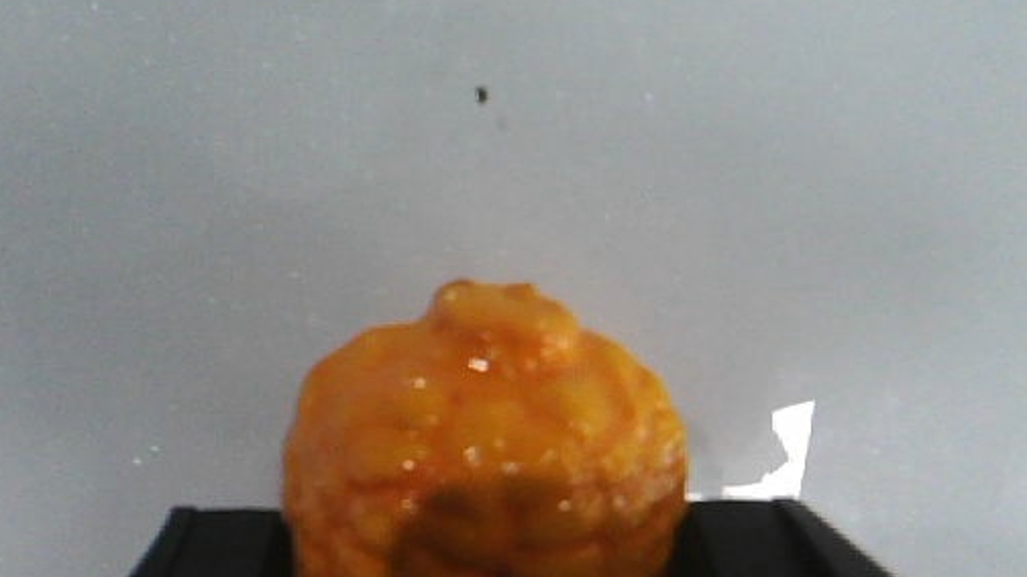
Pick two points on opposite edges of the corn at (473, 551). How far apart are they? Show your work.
Real span ≈ 3.8 cm
Edges: (295, 550), (666, 554)
Apparent span = √((666 - 295)² + (554 - 550)²) = 371 px
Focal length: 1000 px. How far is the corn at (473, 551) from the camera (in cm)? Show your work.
Distance = focal length · real span / apparent span = 1000 · 3.8 / 371 = 10.2 cm
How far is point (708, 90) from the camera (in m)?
0.127
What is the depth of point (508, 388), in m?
0.098
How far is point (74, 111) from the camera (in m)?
0.131
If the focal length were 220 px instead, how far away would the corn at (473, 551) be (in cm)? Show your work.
Distance = focal length · real span / apparent span = 220 · 3.8 / 371 = 2.3 cm
